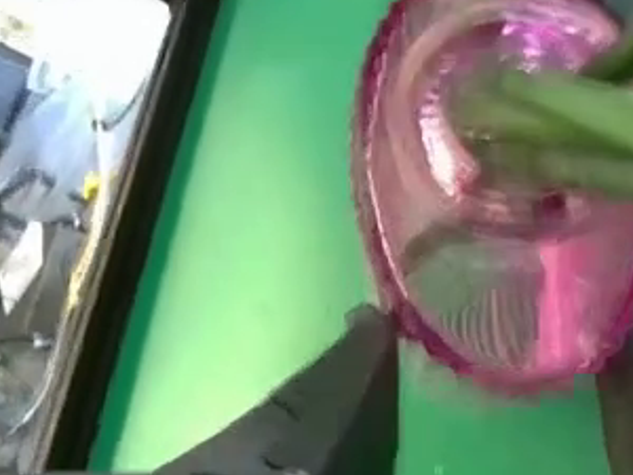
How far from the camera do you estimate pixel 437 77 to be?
97 mm

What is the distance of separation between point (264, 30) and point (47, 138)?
13.382 feet

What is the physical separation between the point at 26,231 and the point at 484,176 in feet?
10.909

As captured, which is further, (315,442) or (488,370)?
(488,370)

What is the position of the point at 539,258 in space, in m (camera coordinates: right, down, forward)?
(0.031, 0.003, 0.091)

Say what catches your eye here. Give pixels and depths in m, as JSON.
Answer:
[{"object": "pink vase", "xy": [501, 256], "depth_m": 0.093}]

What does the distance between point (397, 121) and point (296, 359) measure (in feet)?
0.440

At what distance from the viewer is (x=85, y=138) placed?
3569mm

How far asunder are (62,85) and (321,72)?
14.127 ft

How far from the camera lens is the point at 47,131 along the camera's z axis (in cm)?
418.3

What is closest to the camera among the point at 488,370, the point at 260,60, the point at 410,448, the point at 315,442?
the point at 315,442

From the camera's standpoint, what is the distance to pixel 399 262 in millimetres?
97

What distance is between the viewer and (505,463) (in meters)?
0.146

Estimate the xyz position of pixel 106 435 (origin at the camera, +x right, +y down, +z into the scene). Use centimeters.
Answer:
(-8.5, 8.3, 30.8)

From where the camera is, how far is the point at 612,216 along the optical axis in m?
0.087

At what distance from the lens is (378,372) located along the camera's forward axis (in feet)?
0.262

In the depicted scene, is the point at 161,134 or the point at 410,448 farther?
the point at 161,134

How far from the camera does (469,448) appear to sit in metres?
0.155
